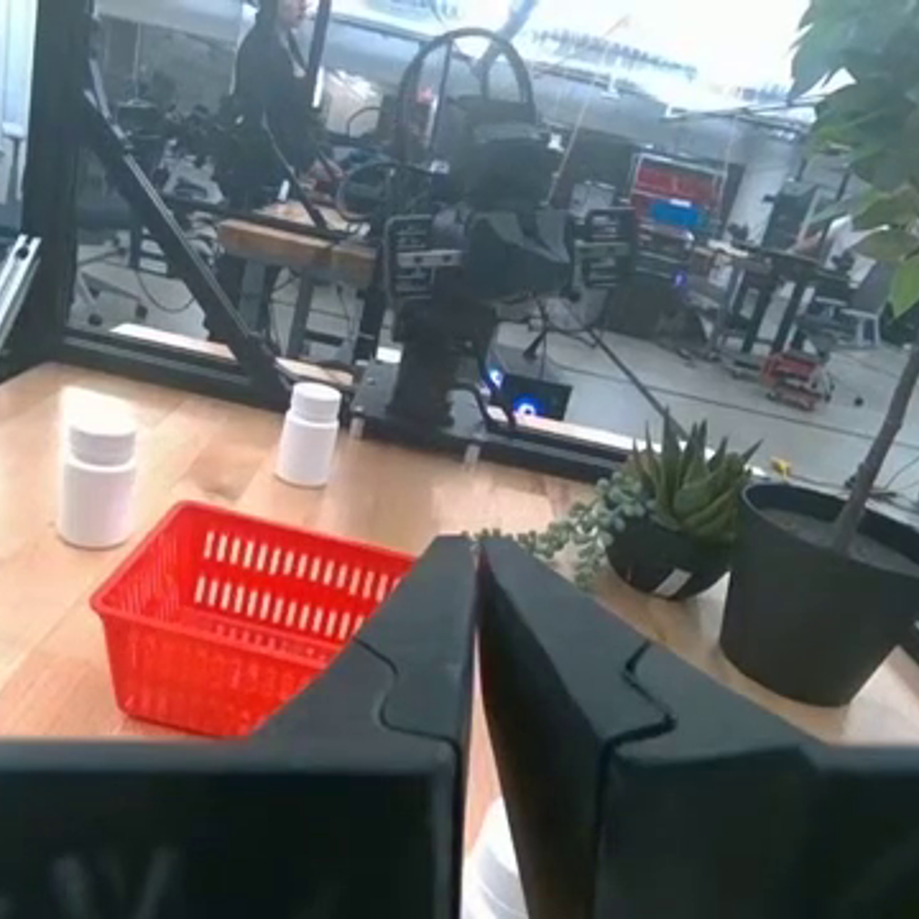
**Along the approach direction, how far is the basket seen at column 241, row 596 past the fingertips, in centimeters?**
approx. 28.0cm

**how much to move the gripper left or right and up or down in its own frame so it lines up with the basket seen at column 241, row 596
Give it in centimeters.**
left 8.7cm and down 16.1cm

